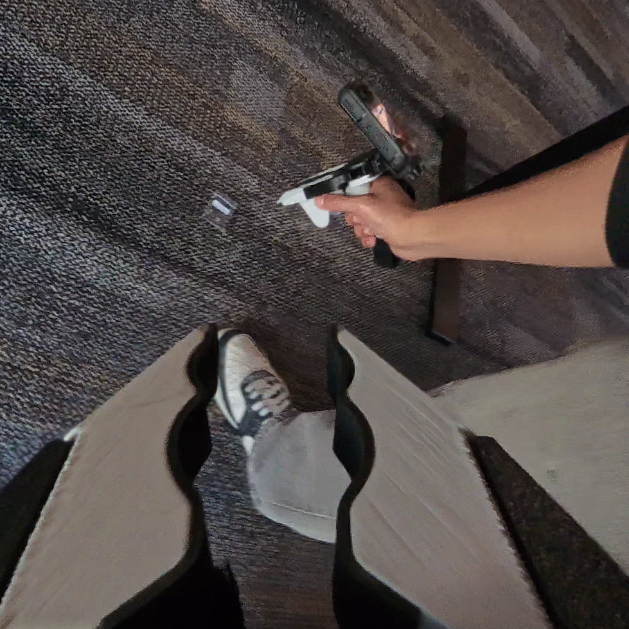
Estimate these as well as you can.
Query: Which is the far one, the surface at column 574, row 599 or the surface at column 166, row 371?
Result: the surface at column 166, row 371
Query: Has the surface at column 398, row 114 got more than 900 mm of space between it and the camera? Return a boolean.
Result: true
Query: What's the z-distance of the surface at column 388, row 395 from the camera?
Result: 105 mm
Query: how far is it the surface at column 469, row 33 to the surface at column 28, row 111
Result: 1218 mm
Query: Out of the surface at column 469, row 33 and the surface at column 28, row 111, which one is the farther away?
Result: the surface at column 469, row 33
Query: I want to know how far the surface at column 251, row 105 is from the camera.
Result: 940 mm
